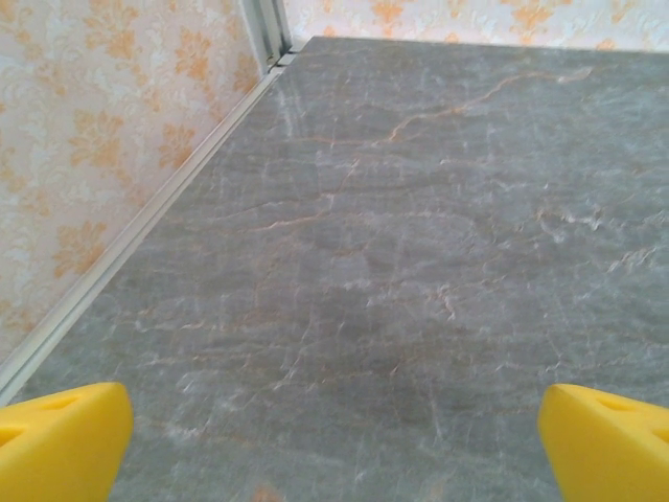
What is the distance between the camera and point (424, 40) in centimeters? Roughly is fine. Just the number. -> 44
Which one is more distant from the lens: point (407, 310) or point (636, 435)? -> point (407, 310)
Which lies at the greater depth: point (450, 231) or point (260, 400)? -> point (450, 231)
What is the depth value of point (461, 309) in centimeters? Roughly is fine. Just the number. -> 24
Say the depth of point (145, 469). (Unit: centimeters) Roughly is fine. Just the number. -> 21
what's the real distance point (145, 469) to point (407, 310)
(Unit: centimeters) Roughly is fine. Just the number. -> 16
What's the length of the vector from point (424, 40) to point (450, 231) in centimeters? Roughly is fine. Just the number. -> 27
